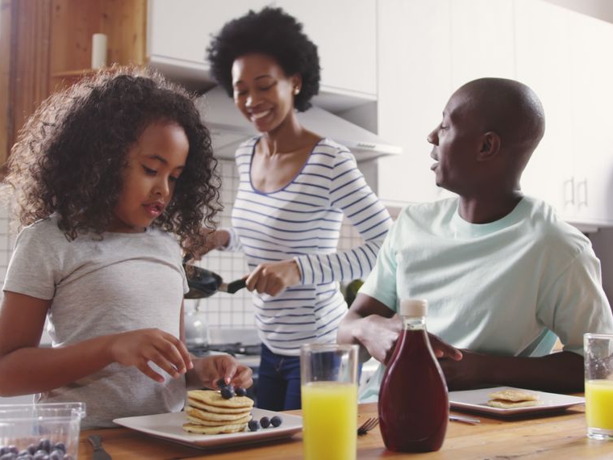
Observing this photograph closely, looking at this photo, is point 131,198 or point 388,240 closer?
point 131,198

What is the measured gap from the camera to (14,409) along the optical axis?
763 mm

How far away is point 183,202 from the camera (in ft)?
4.91

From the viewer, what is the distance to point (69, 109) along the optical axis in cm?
137

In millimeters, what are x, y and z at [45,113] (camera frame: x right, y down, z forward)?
(-506, -226, 1442)

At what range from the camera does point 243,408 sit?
946 mm

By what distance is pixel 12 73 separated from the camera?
9.30 feet

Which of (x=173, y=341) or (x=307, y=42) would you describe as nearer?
(x=173, y=341)

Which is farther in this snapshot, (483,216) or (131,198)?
(483,216)

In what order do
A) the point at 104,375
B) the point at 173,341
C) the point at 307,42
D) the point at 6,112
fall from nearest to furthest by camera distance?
the point at 173,341 → the point at 104,375 → the point at 307,42 → the point at 6,112

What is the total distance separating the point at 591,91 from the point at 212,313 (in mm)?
2367

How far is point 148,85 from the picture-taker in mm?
1378

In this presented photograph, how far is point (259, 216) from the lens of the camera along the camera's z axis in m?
2.02

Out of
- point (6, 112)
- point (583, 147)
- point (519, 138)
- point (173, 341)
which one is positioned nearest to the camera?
point (173, 341)

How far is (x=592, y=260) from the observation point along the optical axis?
1370 mm

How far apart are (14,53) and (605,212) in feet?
9.79

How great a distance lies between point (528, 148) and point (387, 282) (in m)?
0.42

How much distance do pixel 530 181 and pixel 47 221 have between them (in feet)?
9.34

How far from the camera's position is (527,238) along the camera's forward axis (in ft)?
4.63

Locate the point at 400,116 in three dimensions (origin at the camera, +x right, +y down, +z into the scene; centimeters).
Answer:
(41, -49, 322)

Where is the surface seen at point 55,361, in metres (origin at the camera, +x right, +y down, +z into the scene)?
(-0.36, 0.19, 1.08)

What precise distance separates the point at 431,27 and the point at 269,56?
4.86 ft

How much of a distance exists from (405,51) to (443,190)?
0.64 meters
